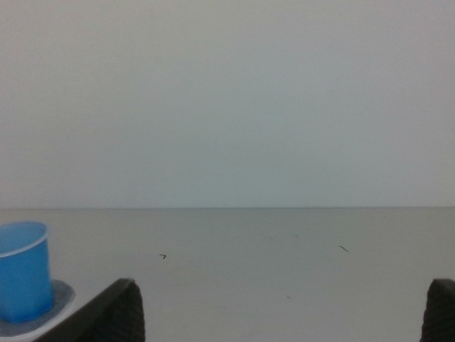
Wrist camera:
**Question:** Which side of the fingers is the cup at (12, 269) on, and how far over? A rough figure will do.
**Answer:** 9 in to the left.

